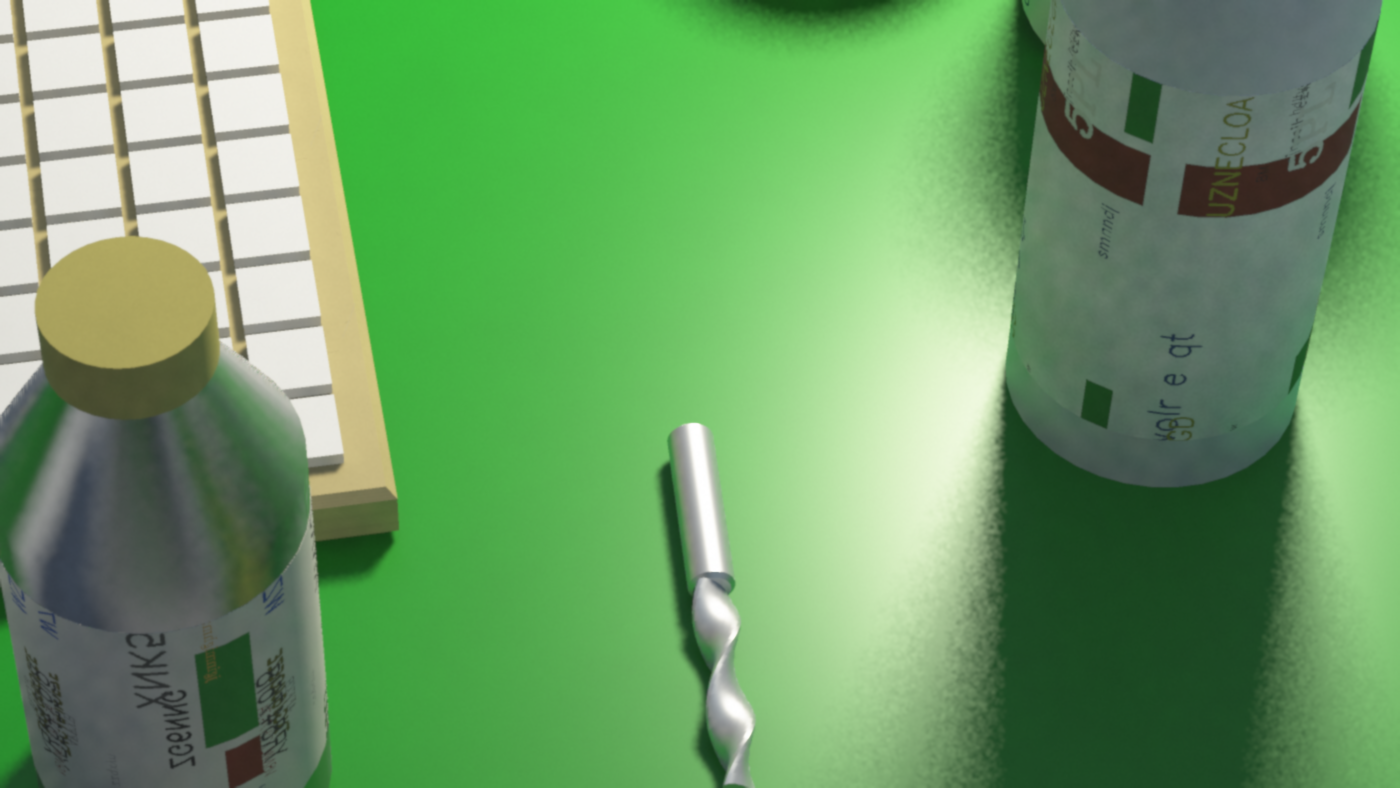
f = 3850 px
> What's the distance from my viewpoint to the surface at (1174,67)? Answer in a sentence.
The surface at (1174,67) lies at roughly 71.0 cm from the camera.
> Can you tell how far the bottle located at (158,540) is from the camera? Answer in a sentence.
In camera coordinates, the bottle located at (158,540) has a depth of 65.4 cm.
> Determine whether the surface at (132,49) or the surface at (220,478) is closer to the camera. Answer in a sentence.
The nearer to the camera, of the surface at (132,49) and the surface at (220,478), is the surface at (220,478).
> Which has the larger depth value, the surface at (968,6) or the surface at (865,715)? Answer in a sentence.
Of the surface at (968,6) and the surface at (865,715), the one farther from the camera is the surface at (968,6).
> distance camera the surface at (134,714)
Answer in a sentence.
The range from the camera to the surface at (134,714) is 68.4 cm.
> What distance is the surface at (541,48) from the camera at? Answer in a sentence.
From the look of it, the surface at (541,48) is 88.0 cm from the camera.
